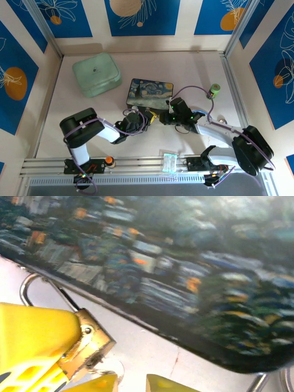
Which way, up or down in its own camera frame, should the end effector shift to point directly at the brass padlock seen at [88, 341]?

up

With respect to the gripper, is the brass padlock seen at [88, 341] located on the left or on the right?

left

